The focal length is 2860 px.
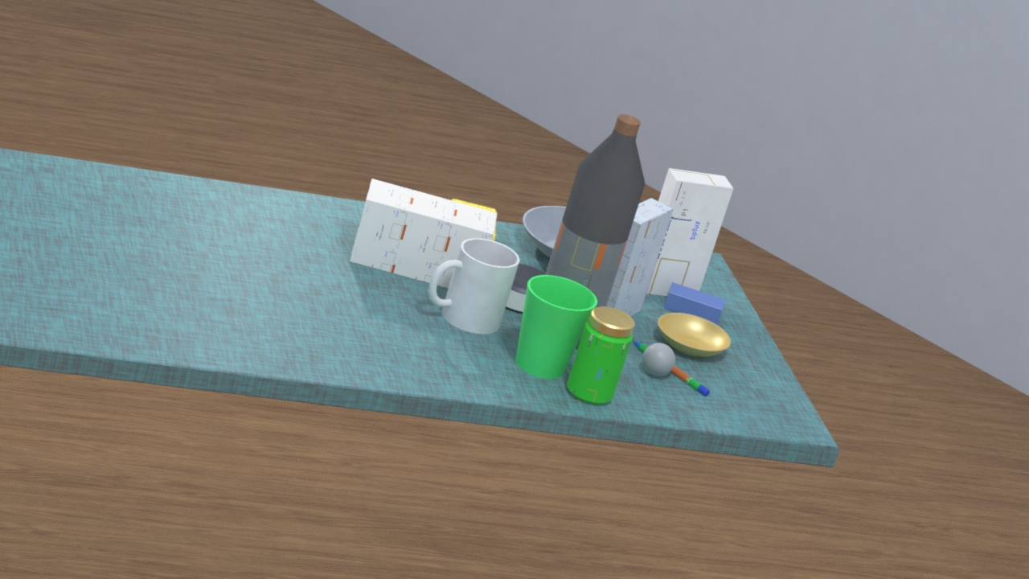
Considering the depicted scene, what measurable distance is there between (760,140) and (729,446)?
2.703m

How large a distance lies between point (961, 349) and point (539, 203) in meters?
0.954

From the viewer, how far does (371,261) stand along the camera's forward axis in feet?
12.305

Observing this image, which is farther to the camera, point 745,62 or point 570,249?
point 745,62

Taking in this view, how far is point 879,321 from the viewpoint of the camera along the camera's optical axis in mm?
6123

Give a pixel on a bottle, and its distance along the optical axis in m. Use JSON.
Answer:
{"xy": [600, 212], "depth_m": 3.614}

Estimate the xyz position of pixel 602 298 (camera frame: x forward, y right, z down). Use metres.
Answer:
(3.680, 0.113, 0.012)

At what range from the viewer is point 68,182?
12.266 ft

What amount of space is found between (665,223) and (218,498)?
125.4cm

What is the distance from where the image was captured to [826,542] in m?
5.176

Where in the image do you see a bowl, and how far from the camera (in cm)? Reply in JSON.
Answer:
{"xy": [693, 334], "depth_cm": 382.4}

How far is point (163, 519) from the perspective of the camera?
4.638 metres

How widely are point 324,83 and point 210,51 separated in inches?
10.53

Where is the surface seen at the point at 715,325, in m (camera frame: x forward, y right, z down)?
(3.825, 0.268, 0.048)

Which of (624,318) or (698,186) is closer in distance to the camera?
(624,318)

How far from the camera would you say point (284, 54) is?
6.564 meters

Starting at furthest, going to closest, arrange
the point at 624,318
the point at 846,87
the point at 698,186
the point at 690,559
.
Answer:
the point at 846,87 > the point at 690,559 > the point at 698,186 > the point at 624,318

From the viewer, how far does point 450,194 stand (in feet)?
20.049

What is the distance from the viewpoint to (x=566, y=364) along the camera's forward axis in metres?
3.610
